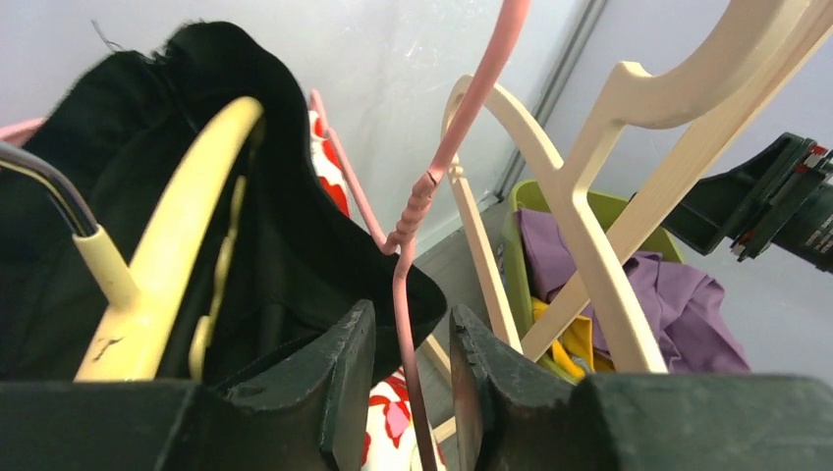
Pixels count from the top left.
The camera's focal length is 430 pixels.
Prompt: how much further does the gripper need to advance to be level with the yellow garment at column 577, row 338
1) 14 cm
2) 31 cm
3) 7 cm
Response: 1

